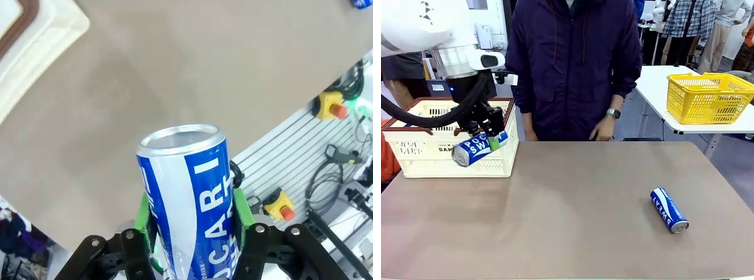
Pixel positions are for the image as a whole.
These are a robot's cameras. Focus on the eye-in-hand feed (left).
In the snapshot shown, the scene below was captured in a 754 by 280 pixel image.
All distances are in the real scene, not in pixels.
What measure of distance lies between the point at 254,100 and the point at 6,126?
1.587ft

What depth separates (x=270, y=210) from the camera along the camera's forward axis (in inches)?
26.48

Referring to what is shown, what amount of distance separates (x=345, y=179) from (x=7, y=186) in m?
1.10

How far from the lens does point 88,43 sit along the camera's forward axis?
0.33 m

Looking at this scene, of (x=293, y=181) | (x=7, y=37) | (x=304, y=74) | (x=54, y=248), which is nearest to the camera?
(x=7, y=37)

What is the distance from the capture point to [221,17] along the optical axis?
34.8 cm

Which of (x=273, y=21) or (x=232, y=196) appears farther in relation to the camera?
(x=273, y=21)

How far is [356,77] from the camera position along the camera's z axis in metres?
0.57

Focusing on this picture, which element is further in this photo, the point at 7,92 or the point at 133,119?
the point at 133,119

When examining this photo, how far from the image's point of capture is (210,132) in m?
0.12

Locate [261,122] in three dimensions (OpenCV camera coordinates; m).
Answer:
(0.149, -0.035, 0.440)

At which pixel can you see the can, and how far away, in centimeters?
(187, 170), 10.4 centimeters

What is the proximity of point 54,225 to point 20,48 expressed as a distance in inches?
17.02

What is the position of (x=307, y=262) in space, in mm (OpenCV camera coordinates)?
(52, 52, 78)

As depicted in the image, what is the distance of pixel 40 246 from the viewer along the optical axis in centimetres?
122.5

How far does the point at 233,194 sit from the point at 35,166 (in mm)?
416

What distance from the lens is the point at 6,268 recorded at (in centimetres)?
147.2

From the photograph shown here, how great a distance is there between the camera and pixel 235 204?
0.13m
